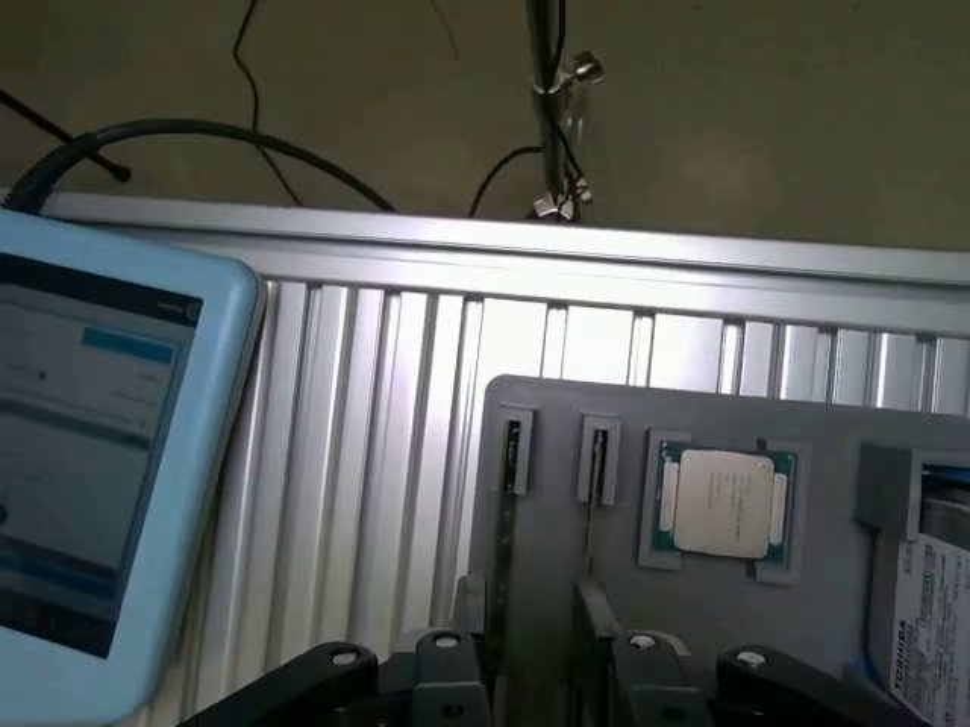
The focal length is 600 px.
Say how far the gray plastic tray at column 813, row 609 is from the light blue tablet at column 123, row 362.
32.0 cm

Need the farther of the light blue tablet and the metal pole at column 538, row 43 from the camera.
the metal pole

